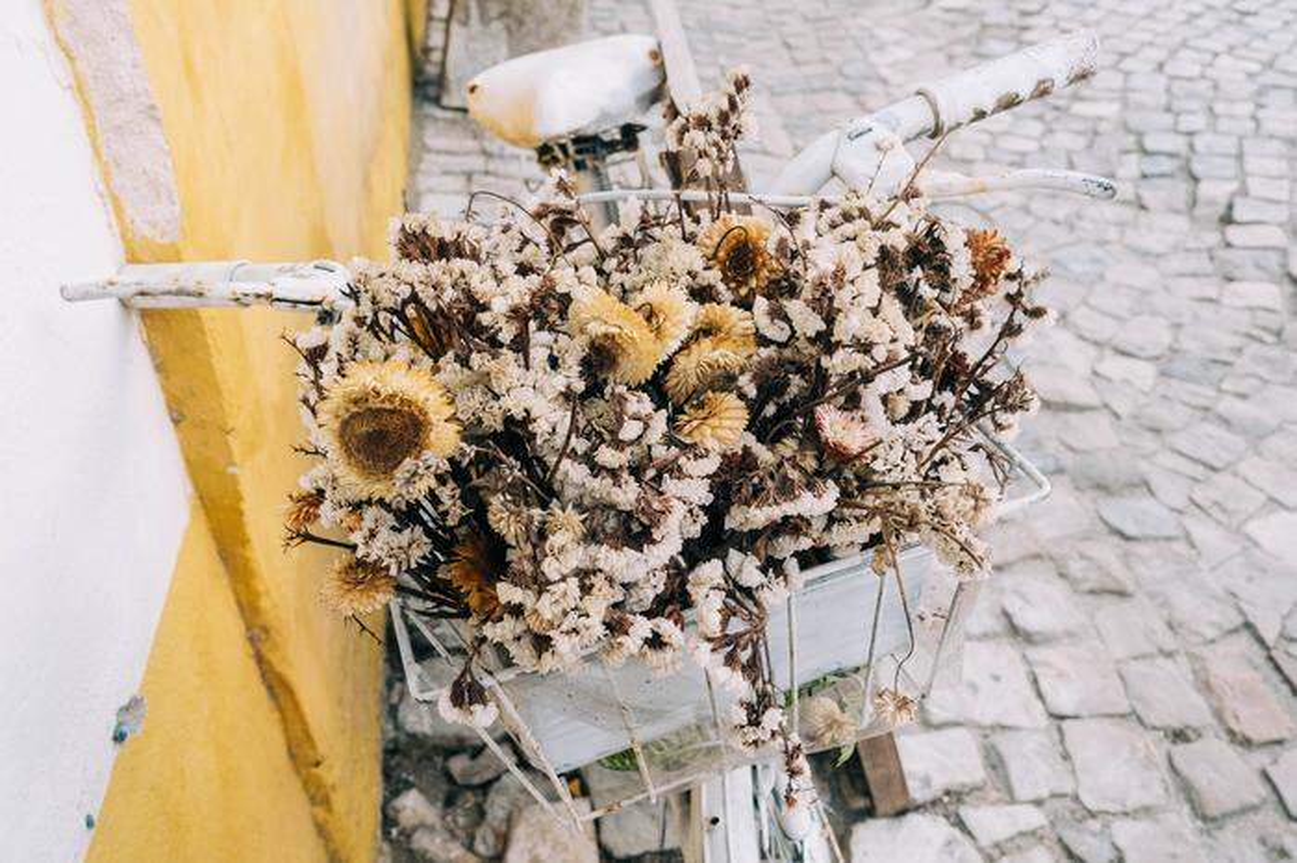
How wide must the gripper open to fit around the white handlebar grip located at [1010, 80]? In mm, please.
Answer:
roughly 34 mm
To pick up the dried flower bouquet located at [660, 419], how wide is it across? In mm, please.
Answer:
roughly 387 mm
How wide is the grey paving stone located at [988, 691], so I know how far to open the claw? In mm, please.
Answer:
roughly 101 mm
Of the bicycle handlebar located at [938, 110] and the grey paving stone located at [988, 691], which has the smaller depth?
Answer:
the bicycle handlebar
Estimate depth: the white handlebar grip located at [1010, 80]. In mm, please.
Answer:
roughly 994 mm
